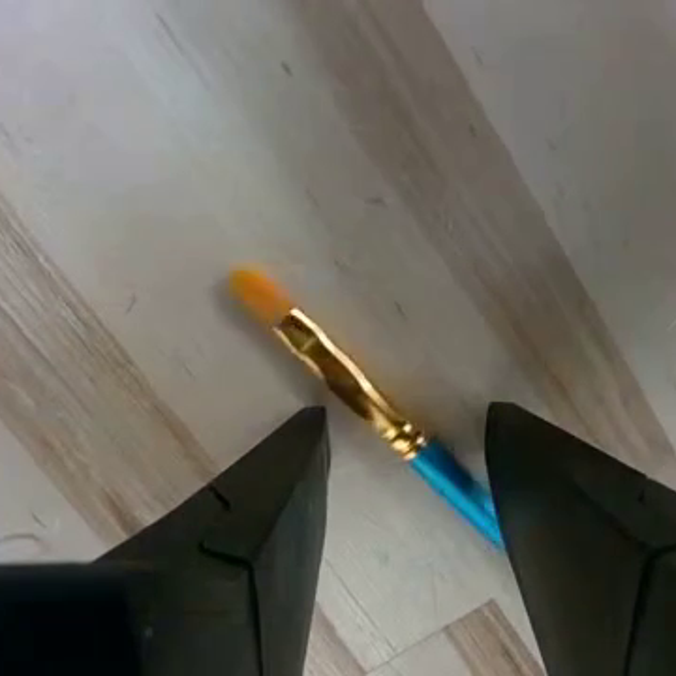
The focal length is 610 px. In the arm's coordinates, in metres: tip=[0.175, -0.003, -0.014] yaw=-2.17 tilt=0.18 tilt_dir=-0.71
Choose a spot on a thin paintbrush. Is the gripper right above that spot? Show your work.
Thin paintbrush: at (421, 449)
Spot straight below the gripper: (420, 437)
Gap right in the picture ≈ 0.000 m
Gap up in the picture ≈ -0.001 m
Picture right, in the arm's axes = (cos(yaw), sin(yaw)) = (cos(-2.17), sin(-2.17)) = (-0.564, -0.826)
Picture up, in the arm's axes = (-sin(yaw), cos(yaw)) = (0.826, -0.564)
Move = gap right × picture right + gap up × picture up = 0.000 × (-0.564, -0.826) + (-0.001) × (0.826, -0.564) = (-0.001, 0.001) m
Target = tip + move = (0.175, -0.003) + (-0.001, 0.001) = (0.174, -0.002) m
Length of the move = √((-0.001)² + 0.001²) = 0.001 m
Lined up (within 0.02 m)? 0.001 < 0.02, so yes
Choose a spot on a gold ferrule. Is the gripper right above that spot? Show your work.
Gold ferrule: at (299, 331)
Spot straight below the gripper: (420, 437)
Gap right in the picture ≈ -0.021 m
Gap up in the picture ≈ 0.020 m
Picture right, in the arm's axes = (cos(yaw), sin(yaw)) = (cos(-2.17), sin(-2.17)) = (-0.564, -0.826)
Picture up, in the arm's axes = (-sin(yaw), cos(yaw)) = (0.826, -0.564)
Move = gap right × picture right + gap up × picture up = -0.021 × (-0.564, -0.826) + 0.020 × (0.826, -0.564) = (0.028, 0.006) m
Target = tip + move = (0.175, -0.003) + (0.028, 0.006) = (0.203, 0.003) m
Length of the move = √(0.028² + 0.006²) = 0.029 m
Lined up (within 0.02 m)? 0.029 ≥ 0.02, so no
